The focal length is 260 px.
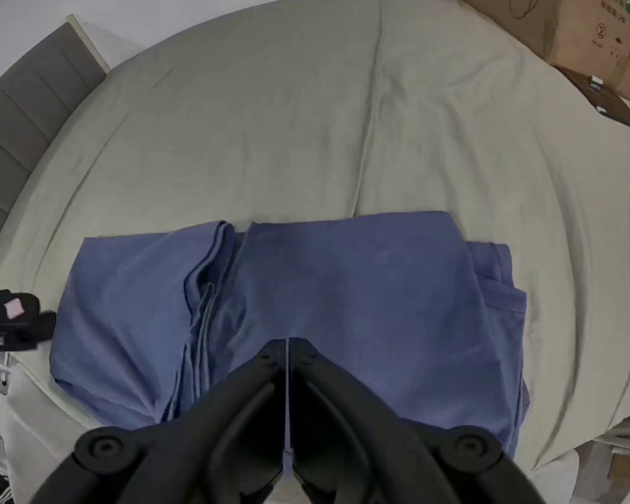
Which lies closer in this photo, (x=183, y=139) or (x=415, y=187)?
(x=415, y=187)

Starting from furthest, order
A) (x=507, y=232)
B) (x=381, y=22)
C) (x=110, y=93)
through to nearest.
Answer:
(x=110, y=93)
(x=381, y=22)
(x=507, y=232)

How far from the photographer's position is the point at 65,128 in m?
0.535

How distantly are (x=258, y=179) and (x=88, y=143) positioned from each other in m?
0.505

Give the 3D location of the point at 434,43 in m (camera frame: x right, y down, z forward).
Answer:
(0.227, -0.362, 0.334)

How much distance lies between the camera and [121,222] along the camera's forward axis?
10.44 inches

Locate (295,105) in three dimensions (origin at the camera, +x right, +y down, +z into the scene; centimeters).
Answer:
(-2.1, -18.4, 29.4)

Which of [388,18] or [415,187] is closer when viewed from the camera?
[415,187]

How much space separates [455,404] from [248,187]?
0.253m

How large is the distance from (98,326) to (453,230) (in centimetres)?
33.4

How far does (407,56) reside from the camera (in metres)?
0.316

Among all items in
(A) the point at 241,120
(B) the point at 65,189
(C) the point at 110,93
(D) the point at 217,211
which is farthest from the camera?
(C) the point at 110,93

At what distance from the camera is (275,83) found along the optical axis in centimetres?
32.7

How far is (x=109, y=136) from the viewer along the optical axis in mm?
378

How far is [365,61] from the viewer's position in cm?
32.0

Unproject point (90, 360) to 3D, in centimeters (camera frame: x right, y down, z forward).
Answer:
(-21.3, 11.1, 17.4)

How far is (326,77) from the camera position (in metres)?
0.314

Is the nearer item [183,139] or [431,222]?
[431,222]

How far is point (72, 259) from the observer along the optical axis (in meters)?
0.259

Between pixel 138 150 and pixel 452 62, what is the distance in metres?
0.517

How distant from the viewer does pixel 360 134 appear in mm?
256

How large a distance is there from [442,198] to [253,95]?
0.951 ft

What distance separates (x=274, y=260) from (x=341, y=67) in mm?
312
